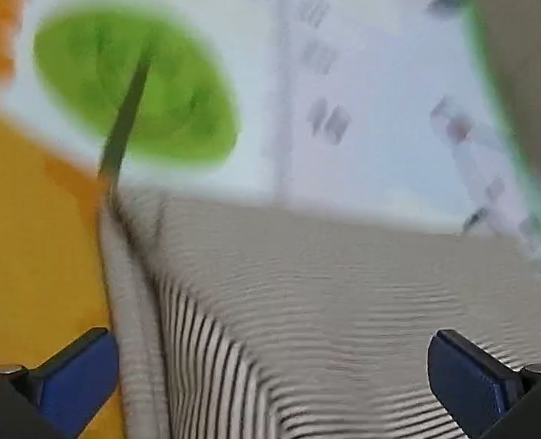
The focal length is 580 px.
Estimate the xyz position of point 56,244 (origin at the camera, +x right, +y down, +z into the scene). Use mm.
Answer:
(-88, 11, 229)

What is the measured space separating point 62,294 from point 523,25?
2.197 ft

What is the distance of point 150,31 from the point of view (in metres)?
0.368

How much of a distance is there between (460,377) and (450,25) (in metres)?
0.695

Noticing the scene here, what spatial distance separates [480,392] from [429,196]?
1.112ft

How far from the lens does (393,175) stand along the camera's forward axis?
1.369 feet

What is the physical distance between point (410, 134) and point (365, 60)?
0.316 feet

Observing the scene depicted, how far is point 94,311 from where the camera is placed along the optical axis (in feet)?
0.721

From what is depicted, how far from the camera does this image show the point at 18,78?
10.76 inches

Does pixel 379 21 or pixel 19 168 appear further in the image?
pixel 379 21

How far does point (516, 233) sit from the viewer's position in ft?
1.546

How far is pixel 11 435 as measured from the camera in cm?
7.4

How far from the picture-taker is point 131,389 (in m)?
0.200

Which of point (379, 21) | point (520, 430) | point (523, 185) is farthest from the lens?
point (379, 21)

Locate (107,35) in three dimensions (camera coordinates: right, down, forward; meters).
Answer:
(-0.101, -0.113, 0.338)

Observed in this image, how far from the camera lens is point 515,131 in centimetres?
65.5

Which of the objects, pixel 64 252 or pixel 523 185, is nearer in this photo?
pixel 64 252

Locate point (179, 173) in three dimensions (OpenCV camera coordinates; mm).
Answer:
(-48, -24, 305)

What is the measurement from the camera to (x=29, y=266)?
216mm

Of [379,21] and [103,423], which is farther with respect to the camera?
[379,21]

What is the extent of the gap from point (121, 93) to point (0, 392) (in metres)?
0.252

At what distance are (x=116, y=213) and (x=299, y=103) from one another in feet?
0.659

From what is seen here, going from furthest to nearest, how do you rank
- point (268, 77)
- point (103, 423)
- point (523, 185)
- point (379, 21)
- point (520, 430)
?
point (379, 21), point (523, 185), point (268, 77), point (103, 423), point (520, 430)
